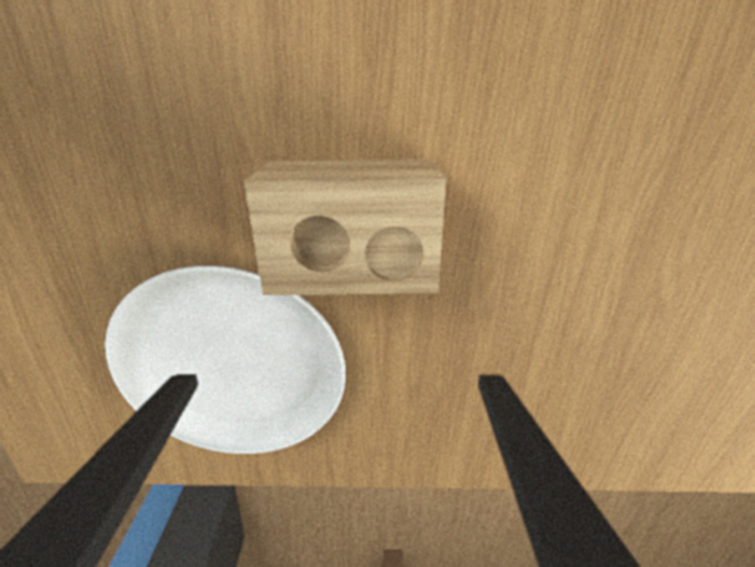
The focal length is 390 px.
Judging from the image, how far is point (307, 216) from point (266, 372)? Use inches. about 7 in
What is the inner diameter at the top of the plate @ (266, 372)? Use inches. about 8 in
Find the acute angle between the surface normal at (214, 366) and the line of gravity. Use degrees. about 0°
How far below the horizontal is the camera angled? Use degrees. about 63°
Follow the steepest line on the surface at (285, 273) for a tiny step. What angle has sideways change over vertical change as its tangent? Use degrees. about 90°
